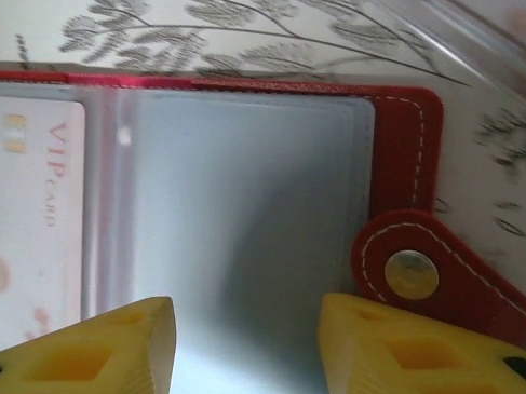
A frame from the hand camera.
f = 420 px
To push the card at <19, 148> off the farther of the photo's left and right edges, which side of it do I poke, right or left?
left
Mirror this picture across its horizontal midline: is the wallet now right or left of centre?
left
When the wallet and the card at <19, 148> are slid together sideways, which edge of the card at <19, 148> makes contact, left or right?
right
